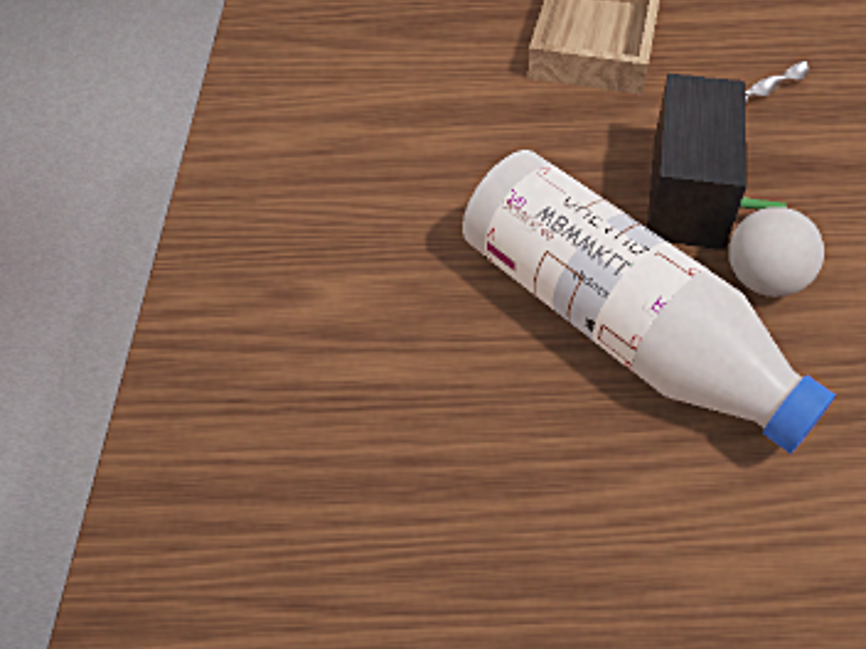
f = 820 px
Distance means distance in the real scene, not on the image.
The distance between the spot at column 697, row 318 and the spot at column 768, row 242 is 69 millimetres.
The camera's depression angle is 57°.
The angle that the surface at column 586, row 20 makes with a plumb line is 90°.
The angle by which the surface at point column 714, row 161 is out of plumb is 90°.
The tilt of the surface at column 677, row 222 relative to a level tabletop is 90°.
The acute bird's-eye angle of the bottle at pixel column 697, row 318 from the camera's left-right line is 47°.
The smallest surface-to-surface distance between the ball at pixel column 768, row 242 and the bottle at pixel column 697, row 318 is 22 millimetres.
